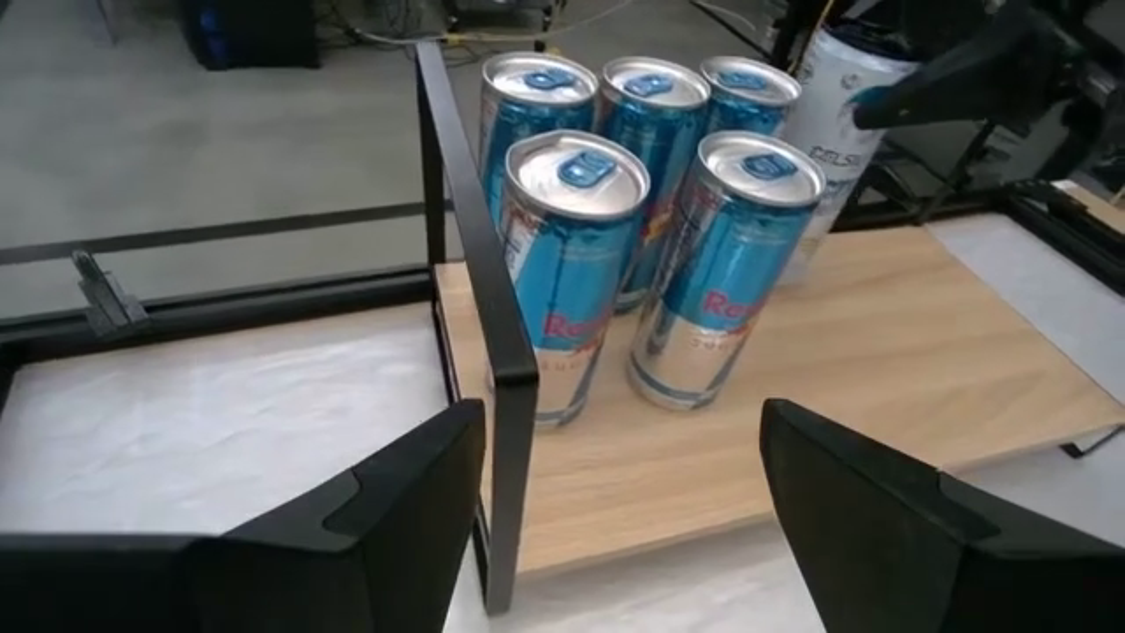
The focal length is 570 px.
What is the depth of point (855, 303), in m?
0.38
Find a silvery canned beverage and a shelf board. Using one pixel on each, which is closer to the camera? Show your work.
Silvery canned beverage: at (756, 181), depth ≈ 21.3 cm
Shelf board: at (888, 343), depth ≈ 35.8 cm
Comparison: 21.3 < 35.8
Closer to the camera: silvery canned beverage
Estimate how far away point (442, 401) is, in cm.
33.7
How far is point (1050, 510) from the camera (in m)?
0.34
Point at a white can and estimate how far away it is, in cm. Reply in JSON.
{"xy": [846, 76], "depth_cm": 27.6}
